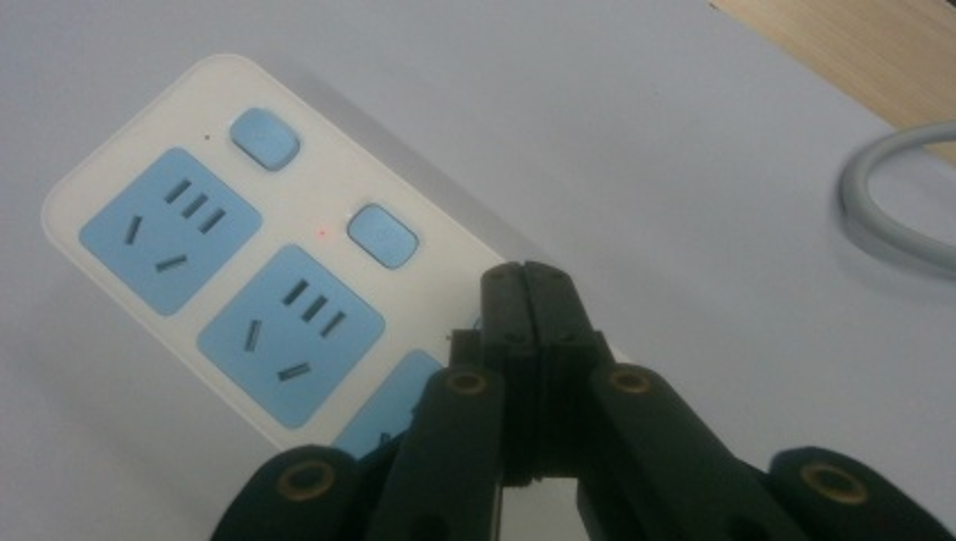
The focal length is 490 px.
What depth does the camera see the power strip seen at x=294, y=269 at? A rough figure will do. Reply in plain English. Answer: The power strip seen at x=294, y=269 lies at roughly 12 centimetres from the camera.
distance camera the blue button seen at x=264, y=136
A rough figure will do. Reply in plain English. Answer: In camera coordinates, the blue button seen at x=264, y=136 has a depth of 13 centimetres.
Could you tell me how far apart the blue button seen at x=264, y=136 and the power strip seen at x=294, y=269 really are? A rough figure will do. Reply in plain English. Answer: The straight-line distance between the blue button seen at x=264, y=136 and the power strip seen at x=294, y=269 is 4 centimetres.
